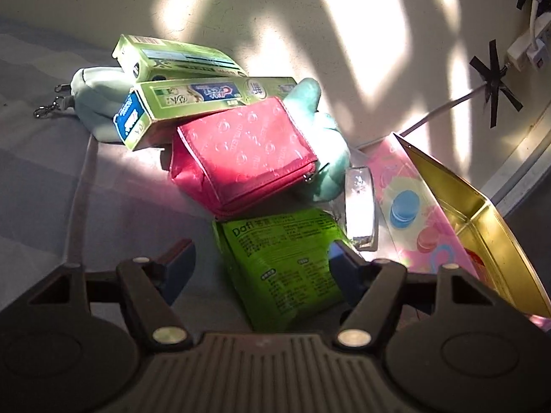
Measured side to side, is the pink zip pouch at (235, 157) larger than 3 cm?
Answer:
yes
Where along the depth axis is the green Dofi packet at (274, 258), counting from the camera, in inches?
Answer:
7.1
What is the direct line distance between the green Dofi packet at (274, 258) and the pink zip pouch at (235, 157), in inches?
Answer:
2.7
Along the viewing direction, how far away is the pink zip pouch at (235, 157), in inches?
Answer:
7.9
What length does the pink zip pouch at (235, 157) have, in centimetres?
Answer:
9.7
